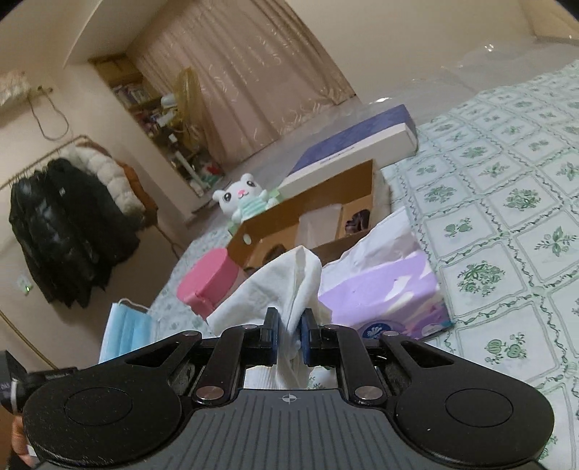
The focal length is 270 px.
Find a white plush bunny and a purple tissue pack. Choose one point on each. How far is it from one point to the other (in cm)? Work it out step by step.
White plush bunny: at (244, 191), depth ≈ 68.7 cm
Purple tissue pack: at (398, 296), depth ≈ 20.4 cm
Difference in the image plane ≈ 27.9 cm
Depth difference = 68.7 − 20.4 = 48.3 cm
Distance = √(difference in the image plane² + depth difference²) = √(27.9² + 48.3²) = 55.8 cm
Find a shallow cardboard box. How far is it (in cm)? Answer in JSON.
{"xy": [358, 188], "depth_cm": 48.9}
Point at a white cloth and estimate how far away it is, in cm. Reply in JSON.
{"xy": [286, 284], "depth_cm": 13.9}
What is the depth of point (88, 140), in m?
1.280
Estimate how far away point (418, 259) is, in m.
0.216
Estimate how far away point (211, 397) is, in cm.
5.9
